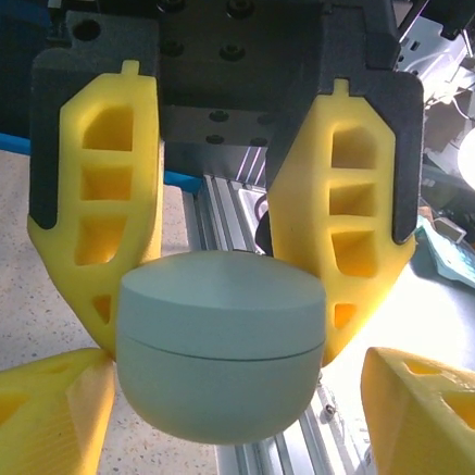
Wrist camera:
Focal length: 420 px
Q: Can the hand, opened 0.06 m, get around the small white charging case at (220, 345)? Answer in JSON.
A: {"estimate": true}
